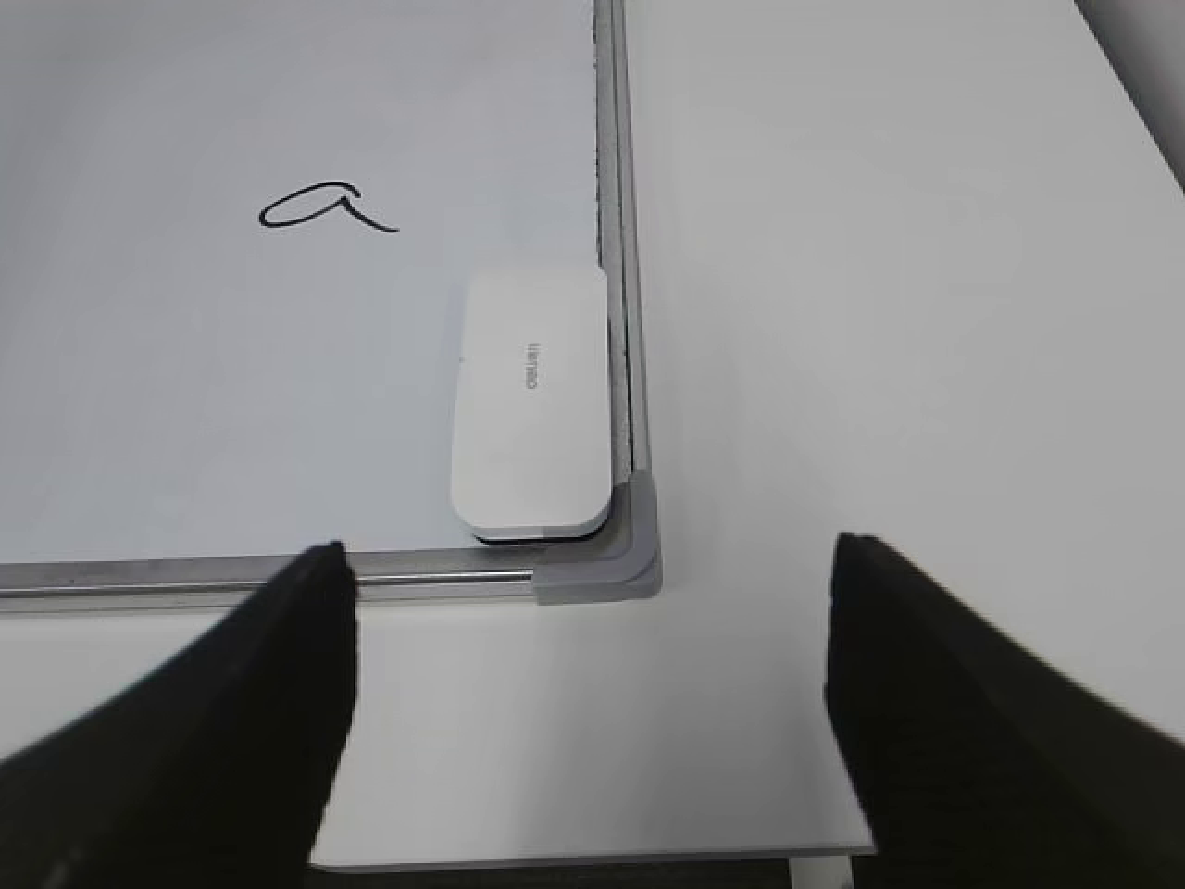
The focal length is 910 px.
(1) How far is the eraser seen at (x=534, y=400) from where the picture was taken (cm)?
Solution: 35.3 cm
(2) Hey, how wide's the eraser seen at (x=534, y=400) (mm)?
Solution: 60 mm
